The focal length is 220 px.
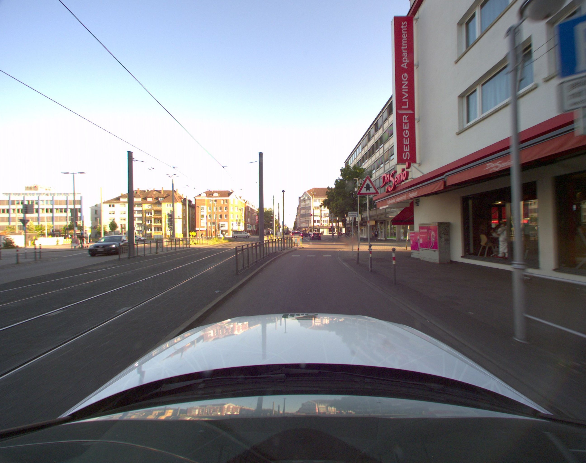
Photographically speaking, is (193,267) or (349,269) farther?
(193,267)

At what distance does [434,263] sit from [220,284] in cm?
851

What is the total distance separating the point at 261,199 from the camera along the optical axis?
13993 millimetres

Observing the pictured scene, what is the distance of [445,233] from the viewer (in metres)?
9.29

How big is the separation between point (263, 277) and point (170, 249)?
13.4 metres

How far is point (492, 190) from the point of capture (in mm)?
7303

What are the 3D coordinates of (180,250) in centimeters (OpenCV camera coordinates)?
(-991, 173, 1866)

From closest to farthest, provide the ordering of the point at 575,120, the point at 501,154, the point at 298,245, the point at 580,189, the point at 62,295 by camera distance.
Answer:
the point at 575,120
the point at 501,154
the point at 62,295
the point at 580,189
the point at 298,245

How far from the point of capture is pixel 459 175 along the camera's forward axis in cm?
522

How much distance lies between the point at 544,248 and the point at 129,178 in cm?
1875

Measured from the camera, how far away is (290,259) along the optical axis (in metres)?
12.1

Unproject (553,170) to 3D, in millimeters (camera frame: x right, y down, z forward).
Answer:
(6508, -1507, 5572)

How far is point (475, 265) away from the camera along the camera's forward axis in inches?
318

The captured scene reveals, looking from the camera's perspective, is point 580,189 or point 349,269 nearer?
point 349,269

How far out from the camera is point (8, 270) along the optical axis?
10.5 m

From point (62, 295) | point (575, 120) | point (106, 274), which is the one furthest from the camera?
point (106, 274)

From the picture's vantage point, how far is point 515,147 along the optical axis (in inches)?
114

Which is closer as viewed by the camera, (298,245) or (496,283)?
(496,283)

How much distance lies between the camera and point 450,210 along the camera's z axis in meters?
9.20

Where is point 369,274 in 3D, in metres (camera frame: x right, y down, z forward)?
(2.52, 1.52, 7.61)

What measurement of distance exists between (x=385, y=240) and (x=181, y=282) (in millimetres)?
30537

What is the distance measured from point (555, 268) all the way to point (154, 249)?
19.1 metres

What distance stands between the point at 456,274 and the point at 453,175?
3.48m
